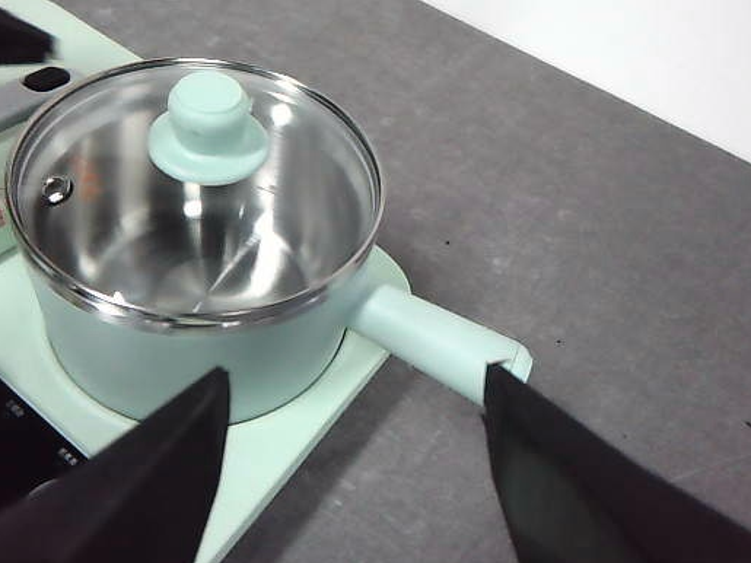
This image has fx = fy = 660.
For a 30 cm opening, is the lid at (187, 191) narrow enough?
Yep.
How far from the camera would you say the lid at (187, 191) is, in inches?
11.1 in.
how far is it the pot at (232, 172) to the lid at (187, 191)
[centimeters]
2.7 cm.
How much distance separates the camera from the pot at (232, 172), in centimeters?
26.6 cm.
